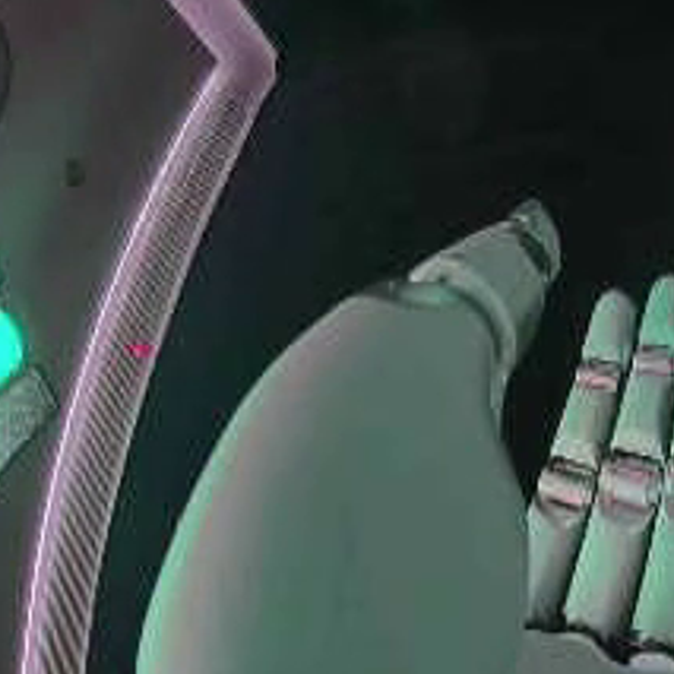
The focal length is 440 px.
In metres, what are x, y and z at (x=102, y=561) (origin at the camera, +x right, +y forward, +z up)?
(-0.582, 0.927, -0.400)

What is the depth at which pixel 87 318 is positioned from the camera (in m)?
1.044

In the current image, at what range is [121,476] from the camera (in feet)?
3.292

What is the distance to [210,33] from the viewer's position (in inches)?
52.49

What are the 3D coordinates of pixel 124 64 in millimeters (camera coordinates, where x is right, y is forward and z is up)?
(-633, 1112, 604)

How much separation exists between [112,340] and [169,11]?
80.6 cm

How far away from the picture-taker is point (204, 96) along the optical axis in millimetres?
1344

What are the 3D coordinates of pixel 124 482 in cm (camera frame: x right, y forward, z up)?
(-53.3, 100.3, -26.7)

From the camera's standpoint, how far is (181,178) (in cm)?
125.8

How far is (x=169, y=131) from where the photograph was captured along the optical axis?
125.2cm

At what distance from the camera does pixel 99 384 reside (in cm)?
101.8

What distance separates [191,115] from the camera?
4.316 ft

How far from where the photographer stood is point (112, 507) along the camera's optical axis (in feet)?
3.183

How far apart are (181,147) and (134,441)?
0.689 metres
